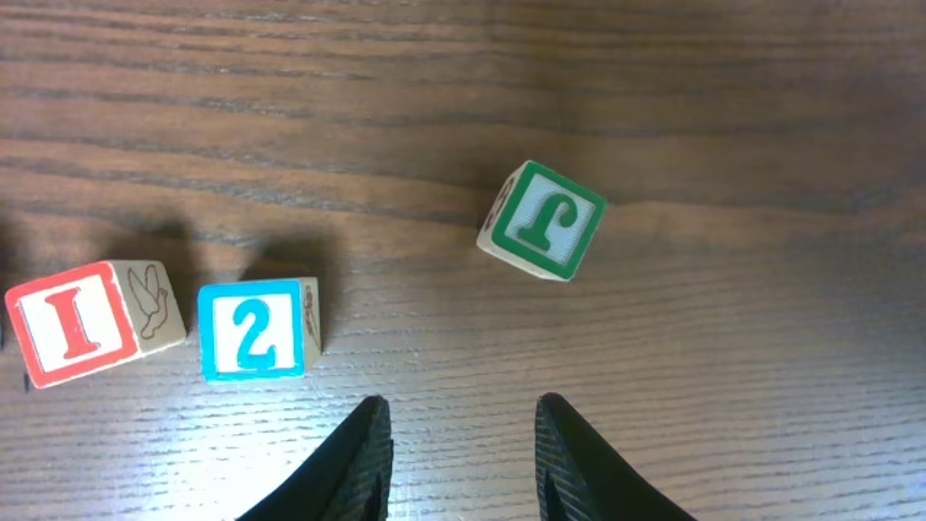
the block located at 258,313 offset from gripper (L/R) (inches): left by 2.3
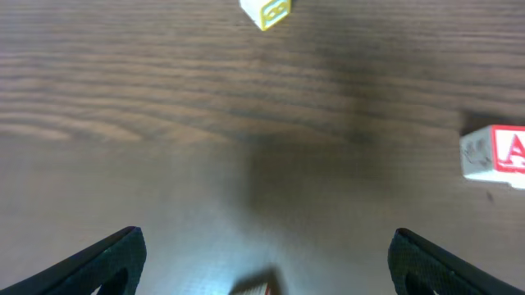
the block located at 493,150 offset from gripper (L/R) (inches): right by 5.4
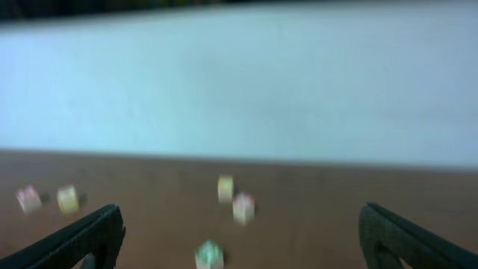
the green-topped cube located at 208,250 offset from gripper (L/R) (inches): left by 1.7
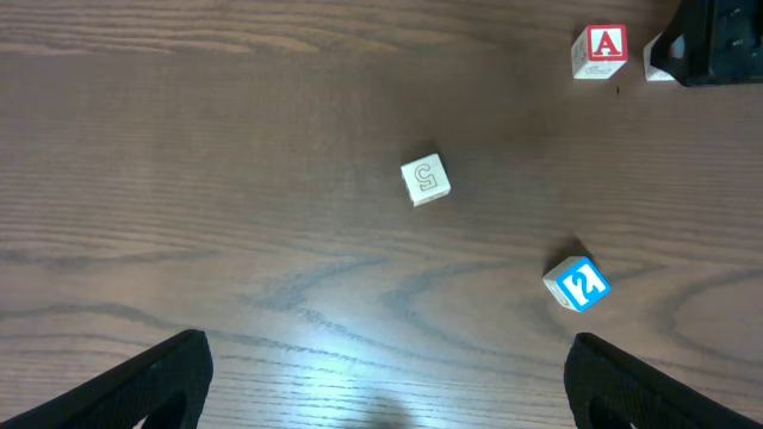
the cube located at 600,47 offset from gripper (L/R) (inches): right by 6.5
